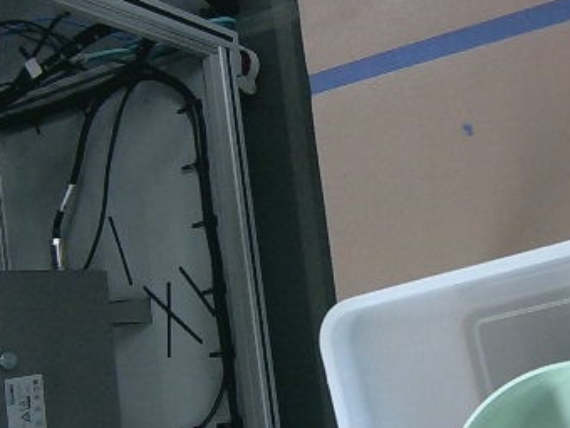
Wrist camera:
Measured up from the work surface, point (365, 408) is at 3.6 in.
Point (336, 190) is 0.0 in above the work surface.
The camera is 12.9 in above the work surface.
